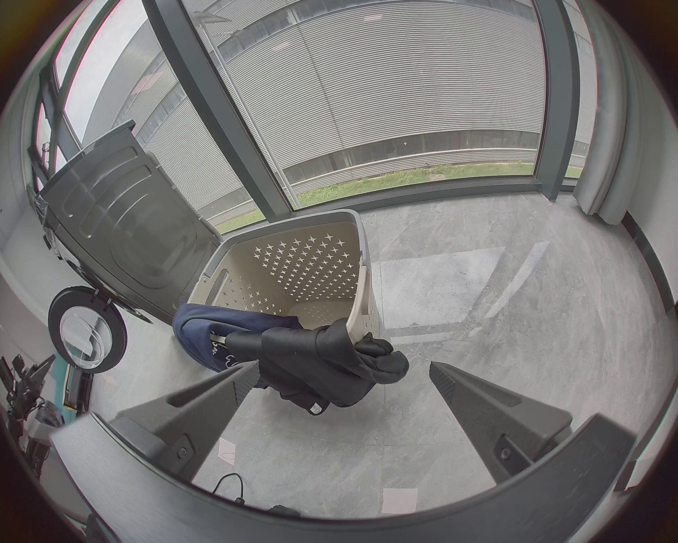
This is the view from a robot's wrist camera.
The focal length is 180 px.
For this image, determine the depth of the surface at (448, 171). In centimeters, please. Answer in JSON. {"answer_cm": 77.0}
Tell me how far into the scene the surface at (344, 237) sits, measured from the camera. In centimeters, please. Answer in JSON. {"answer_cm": 38.0}
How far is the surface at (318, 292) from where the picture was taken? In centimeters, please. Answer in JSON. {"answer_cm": 60.0}
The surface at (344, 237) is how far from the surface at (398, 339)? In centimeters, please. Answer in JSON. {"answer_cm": 33.5}
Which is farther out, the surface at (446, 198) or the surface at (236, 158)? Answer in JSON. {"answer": "surface at (446, 198)"}
